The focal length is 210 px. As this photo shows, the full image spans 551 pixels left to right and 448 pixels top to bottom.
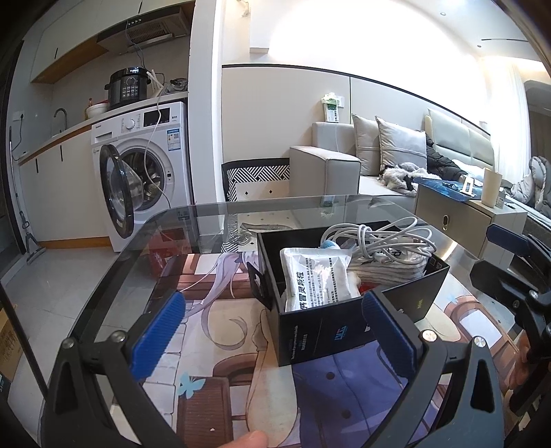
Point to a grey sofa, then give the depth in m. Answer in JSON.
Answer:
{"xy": [331, 165], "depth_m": 0.881}

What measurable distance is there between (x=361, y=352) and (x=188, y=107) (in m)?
1.145

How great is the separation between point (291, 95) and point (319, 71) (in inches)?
12.80

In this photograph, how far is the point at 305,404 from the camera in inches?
4.77

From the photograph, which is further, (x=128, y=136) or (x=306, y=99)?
(x=306, y=99)

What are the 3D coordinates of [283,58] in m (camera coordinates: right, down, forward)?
(0.069, -1.342, 1.260)

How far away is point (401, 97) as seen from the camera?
141.6cm

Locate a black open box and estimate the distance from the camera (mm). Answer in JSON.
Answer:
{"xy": [348, 331], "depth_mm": 150}

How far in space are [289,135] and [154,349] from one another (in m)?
1.643

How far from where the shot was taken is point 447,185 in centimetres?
64.5

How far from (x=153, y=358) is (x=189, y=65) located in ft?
3.926

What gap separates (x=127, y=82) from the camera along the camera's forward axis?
0.767 m

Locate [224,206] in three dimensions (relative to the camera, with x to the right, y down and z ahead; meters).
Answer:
(-0.135, -0.059, 0.552)

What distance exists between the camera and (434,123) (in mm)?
1413

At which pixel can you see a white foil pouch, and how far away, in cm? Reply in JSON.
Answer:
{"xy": [317, 279], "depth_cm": 17.6}

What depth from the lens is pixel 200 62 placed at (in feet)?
2.564

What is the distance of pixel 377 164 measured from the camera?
1.343 metres

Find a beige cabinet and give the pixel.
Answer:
(458,221)

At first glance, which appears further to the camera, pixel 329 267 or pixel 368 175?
pixel 368 175

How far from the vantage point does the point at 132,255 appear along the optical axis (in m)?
0.323

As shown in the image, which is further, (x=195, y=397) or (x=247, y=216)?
(x=247, y=216)

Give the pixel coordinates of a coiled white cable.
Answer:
(379,238)
